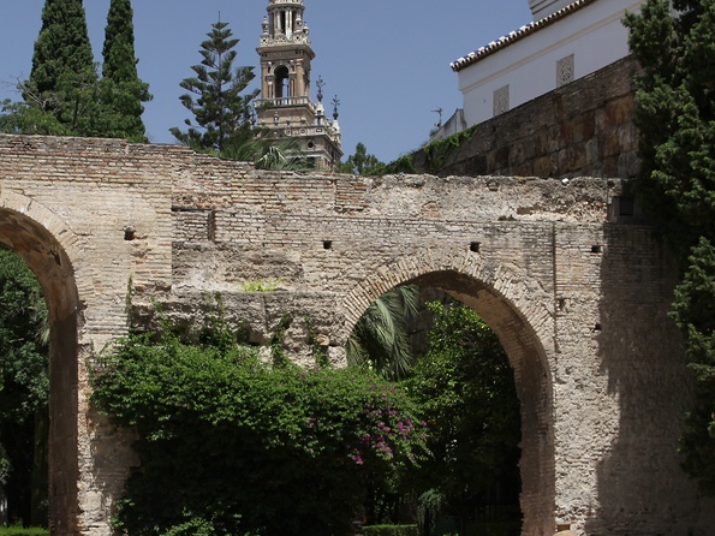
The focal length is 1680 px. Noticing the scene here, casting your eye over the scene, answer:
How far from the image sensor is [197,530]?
17.2m

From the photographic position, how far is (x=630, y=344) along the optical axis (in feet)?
66.9

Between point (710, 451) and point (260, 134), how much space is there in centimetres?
2634

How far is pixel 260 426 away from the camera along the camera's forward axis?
1734 centimetres

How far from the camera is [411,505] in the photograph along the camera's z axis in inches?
1040

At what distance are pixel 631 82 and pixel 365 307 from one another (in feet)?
17.3

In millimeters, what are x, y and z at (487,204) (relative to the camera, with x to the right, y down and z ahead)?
(1570, -765, 20442)

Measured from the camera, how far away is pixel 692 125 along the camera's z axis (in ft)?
63.8

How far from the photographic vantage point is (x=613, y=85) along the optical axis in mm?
22426

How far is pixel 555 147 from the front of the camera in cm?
2350

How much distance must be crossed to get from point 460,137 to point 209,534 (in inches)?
390

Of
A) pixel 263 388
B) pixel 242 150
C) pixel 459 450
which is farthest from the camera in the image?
pixel 242 150

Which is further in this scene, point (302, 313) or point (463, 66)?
point (463, 66)

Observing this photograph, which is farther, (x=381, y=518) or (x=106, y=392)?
(x=381, y=518)

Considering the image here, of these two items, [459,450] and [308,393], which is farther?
[459,450]

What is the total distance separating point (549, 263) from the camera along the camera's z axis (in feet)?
65.8

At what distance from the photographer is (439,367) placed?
77.9 feet

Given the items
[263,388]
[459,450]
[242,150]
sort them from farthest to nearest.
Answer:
[242,150], [459,450], [263,388]

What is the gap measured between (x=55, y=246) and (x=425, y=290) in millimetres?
9414

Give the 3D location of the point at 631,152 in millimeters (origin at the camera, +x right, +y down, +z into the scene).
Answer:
(3562, -1510, 22005)

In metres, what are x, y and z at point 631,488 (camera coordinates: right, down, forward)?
(3.24, 2.61, 20.13)

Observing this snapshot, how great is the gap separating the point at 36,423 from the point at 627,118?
10.5 meters

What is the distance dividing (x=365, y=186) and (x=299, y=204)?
895 mm
